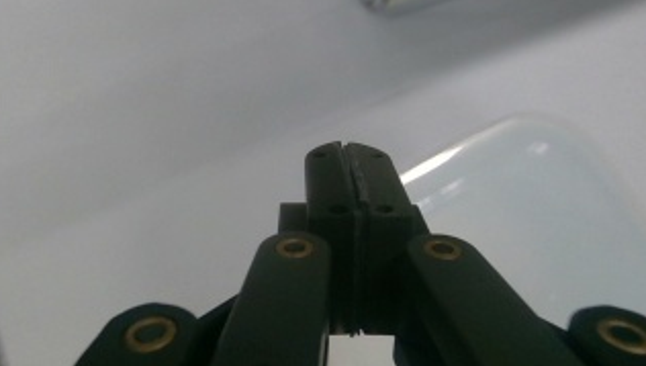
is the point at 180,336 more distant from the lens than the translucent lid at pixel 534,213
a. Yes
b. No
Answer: b.
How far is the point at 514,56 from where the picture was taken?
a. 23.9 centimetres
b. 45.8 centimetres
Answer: a.
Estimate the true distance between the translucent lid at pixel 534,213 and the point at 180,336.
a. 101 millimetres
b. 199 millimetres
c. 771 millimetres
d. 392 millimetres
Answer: b.
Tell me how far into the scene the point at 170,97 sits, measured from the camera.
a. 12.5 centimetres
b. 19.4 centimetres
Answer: b.
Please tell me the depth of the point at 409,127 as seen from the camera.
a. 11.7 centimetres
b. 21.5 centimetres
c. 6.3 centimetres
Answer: b.
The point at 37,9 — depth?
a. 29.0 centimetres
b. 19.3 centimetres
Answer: b.
